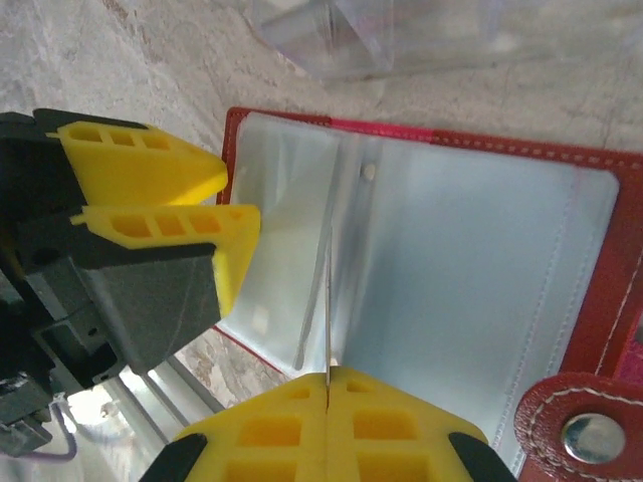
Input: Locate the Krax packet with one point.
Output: I can't tell, because I don't see any Krax packet.
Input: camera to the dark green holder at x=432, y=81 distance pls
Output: I can't answer that: there isn't a dark green holder in the photo.
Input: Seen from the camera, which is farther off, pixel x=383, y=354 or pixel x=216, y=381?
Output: Of the two, pixel x=383, y=354 and pixel x=216, y=381, the farther is pixel x=216, y=381.
